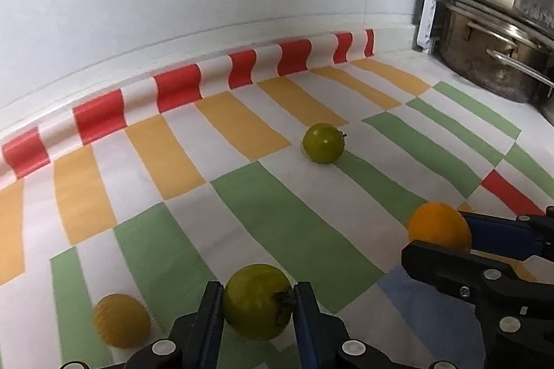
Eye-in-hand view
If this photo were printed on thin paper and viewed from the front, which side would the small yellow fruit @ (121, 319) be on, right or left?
left

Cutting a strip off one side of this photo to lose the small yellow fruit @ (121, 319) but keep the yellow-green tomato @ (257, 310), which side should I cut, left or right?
left

